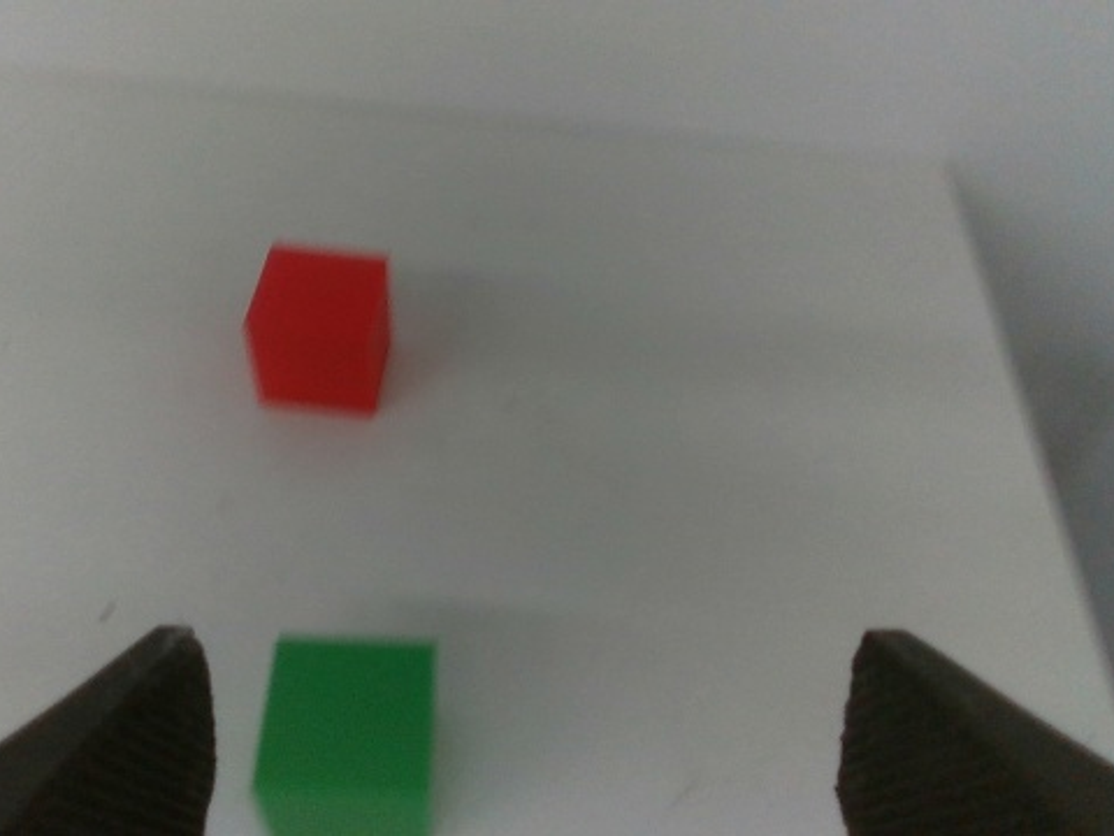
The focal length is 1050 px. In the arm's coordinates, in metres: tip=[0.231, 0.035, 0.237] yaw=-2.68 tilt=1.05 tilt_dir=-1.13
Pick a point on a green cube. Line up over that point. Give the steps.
Green cube: at (346, 732)
Spot straight below the gripper: below the image
Error right in the image ≈ -0.036 m
Error up in the image ≈ 0.071 m
Image right, in the arm's axes = (cos(yaw), sin(yaw)) = (cos(-2.68), sin(-2.68)) = (-0.895, -0.445)
Image up, in the arm's axes = (-sin(yaw), cos(yaw)) = (0.445, -0.895)
Move = error right * image right + error up * image up = -0.036 * (-0.895, -0.445) + 0.071 * (0.445, -0.895) = (0.064, -0.048) m
Goal = tip + move = (0.231, 0.035) + (0.064, -0.048) = (0.295, -0.013) m
Length of the move = sqrt(0.064^2 + (-0.048)^2) = 0.080 m
Lined up to begin with (within 0.02 m)? 0.080 >= 0.02, so no
